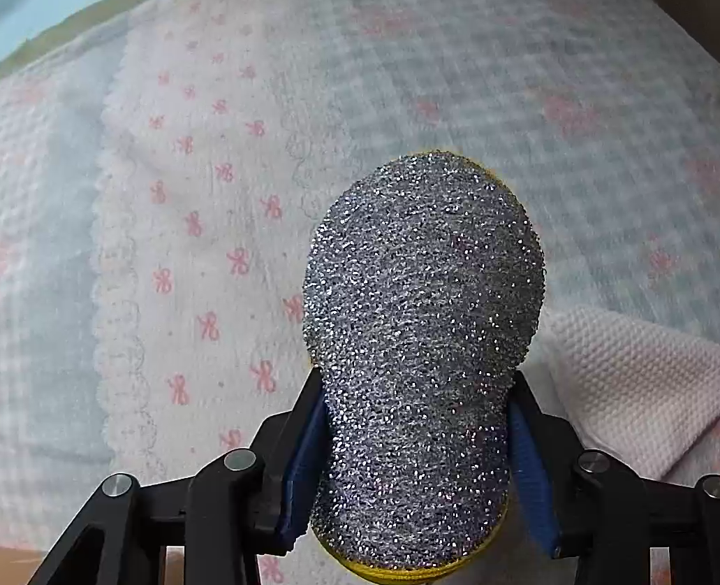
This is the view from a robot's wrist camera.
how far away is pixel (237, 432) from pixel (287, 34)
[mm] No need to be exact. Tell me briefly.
The distance is about 275 millimeters.

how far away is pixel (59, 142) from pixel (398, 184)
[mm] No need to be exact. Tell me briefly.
The distance is about 319 millimeters.

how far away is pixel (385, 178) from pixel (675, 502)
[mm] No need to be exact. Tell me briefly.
The distance is about 102 millimeters.

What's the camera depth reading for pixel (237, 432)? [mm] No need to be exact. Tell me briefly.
Depth: 186 millimeters.

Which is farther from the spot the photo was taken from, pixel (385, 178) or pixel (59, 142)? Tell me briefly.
Pixel (59, 142) is the more distant one.

